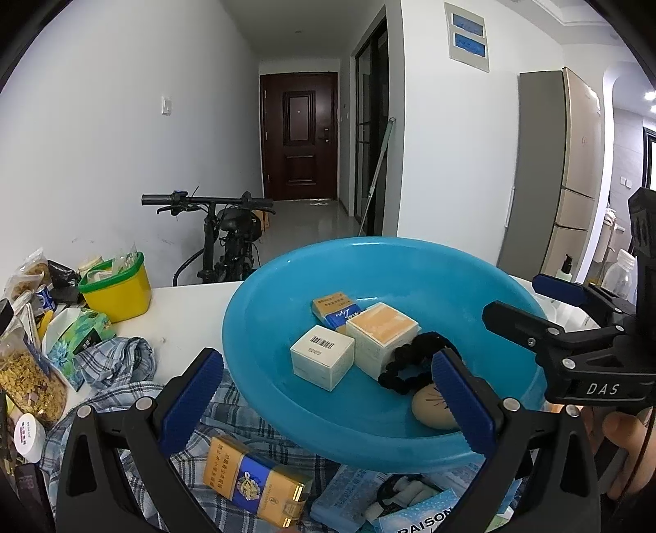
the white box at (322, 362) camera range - 9.4 in
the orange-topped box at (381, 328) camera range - 10.1 in
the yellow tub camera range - 12.1 in
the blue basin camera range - 10.0 in
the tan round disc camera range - 7.6 in
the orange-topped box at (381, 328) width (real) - 3.0 in
